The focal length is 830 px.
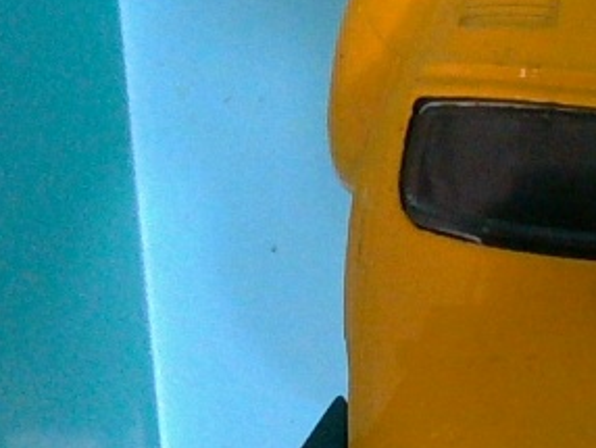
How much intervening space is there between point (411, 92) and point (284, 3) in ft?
0.279

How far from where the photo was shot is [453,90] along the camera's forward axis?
0.226 feet

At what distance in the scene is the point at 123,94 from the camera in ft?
0.551

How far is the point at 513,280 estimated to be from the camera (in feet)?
0.220

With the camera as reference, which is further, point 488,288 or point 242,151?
point 242,151

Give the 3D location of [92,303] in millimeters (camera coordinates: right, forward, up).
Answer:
(-38, 165, -15)

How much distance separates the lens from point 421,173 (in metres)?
0.069

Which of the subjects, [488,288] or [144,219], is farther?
[144,219]

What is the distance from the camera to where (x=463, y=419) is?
71mm

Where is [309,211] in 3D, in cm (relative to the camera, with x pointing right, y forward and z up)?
(0.2, 15.6, 0.2)

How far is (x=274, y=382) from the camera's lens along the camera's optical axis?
0.167 metres

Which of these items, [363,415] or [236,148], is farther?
[236,148]

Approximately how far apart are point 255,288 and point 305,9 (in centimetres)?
5.4

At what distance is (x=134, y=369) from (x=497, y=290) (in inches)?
4.75

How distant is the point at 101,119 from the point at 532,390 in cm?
11.5

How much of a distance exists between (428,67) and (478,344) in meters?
0.024

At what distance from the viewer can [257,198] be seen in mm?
160

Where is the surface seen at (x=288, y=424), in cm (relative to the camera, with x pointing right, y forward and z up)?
(-0.1, 16.7, -4.0)

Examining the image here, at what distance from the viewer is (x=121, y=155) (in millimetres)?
168

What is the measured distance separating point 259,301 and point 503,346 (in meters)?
0.099

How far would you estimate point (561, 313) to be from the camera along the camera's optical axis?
6.7cm
